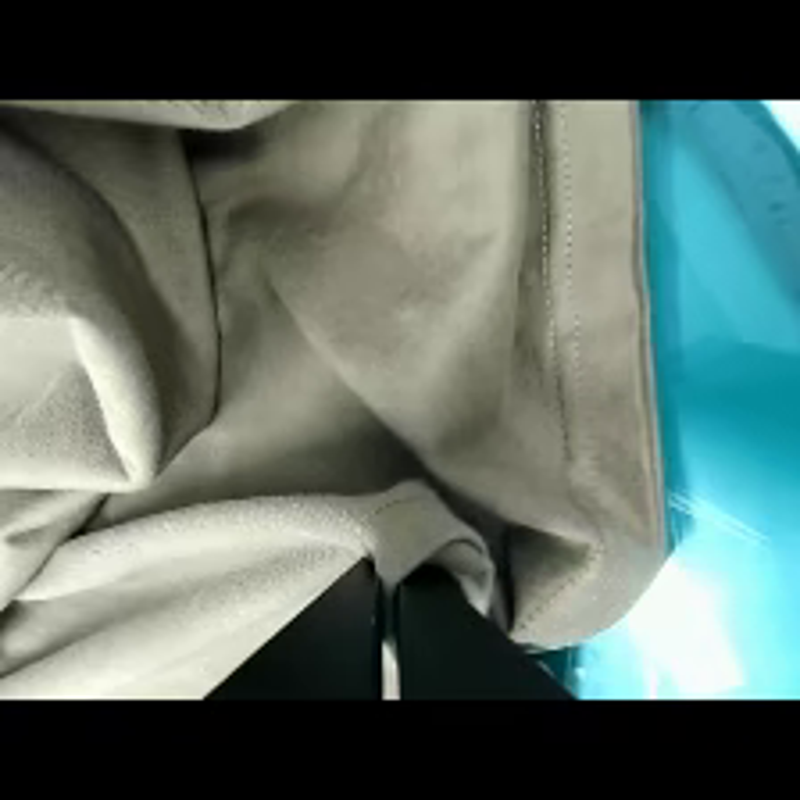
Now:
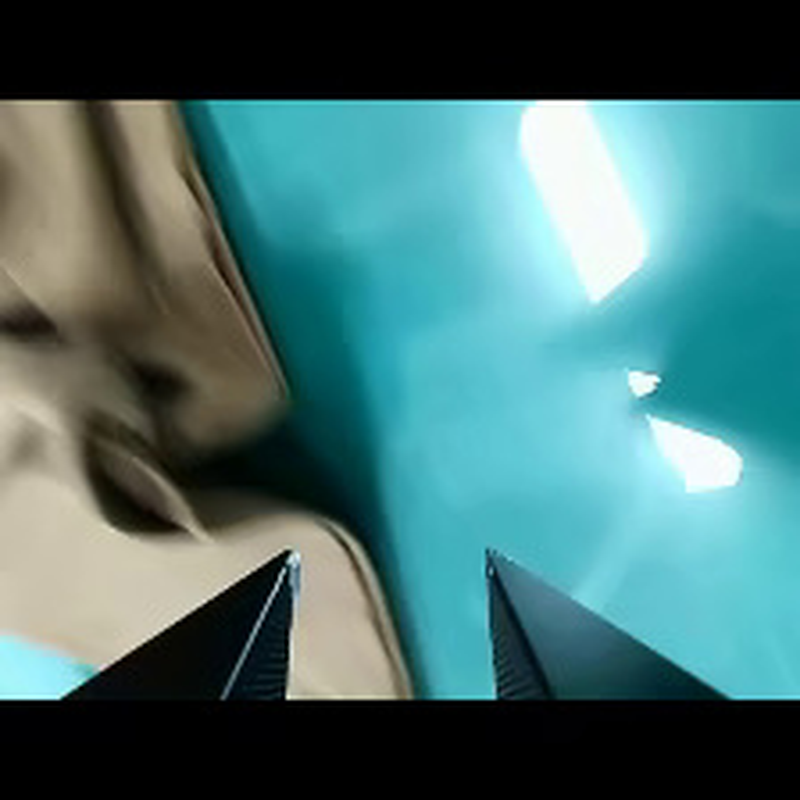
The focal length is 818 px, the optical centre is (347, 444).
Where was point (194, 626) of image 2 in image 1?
on the gripper
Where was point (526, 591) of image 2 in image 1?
on the gripper
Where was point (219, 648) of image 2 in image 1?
on the gripper
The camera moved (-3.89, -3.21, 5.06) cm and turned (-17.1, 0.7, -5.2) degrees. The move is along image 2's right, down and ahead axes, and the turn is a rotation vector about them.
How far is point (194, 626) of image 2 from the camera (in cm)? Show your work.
Match in image 1: it moves with the camera, so can't triangulate
Estimated depth ≈ 12.8 cm
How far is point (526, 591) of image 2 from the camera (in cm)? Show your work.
Match in image 1: it moves with the camera, so can't triangulate
Estimated depth ≈ 14.7 cm
